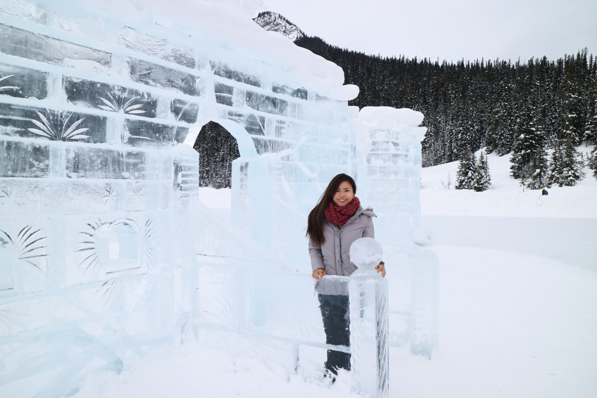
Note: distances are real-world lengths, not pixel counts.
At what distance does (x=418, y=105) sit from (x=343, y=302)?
52.6 metres

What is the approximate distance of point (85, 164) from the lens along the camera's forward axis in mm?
2756

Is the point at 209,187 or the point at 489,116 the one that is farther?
the point at 489,116

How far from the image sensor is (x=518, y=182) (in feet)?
97.7

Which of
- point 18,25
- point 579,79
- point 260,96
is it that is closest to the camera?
point 18,25

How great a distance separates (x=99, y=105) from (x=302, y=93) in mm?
2602

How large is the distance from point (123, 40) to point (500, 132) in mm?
42181

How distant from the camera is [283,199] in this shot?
457cm

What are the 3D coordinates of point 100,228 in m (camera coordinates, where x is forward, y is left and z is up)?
(2.86, 1.49, -0.22)

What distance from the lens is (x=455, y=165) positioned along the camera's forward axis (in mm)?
38531

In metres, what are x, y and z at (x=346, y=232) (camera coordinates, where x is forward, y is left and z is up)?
(2.72, -0.34, -0.24)

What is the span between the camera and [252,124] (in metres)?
4.13

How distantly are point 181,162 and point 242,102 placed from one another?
987 millimetres

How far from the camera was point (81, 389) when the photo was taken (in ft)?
8.57

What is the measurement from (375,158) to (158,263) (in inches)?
161

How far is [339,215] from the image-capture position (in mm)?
2703

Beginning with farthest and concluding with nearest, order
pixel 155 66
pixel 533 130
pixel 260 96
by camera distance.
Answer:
pixel 533 130, pixel 260 96, pixel 155 66

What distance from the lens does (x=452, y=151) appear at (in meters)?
43.3

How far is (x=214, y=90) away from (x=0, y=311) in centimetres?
236

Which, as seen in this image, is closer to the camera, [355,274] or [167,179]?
[355,274]

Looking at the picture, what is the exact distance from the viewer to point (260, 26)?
4055mm

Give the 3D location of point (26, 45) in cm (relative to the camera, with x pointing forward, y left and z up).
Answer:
(238, 170, 96)
